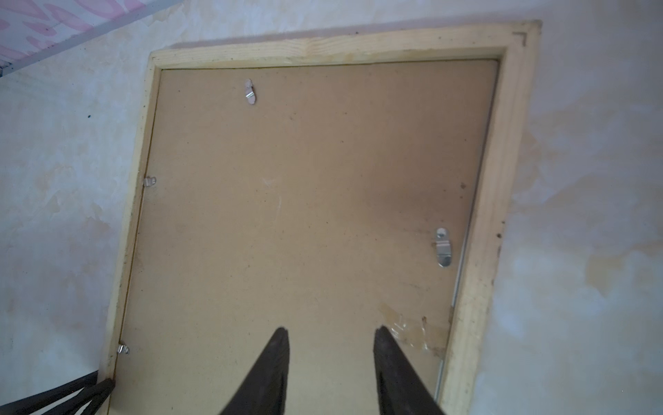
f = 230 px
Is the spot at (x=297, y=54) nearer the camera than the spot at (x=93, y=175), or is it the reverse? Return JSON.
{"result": "spot at (x=297, y=54)"}
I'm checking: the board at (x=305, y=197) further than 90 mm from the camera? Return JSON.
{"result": true}
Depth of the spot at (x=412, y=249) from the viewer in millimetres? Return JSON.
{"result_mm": 162}
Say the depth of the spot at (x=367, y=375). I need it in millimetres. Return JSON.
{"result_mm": 168}
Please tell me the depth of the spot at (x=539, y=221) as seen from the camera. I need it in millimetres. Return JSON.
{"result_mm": 137}
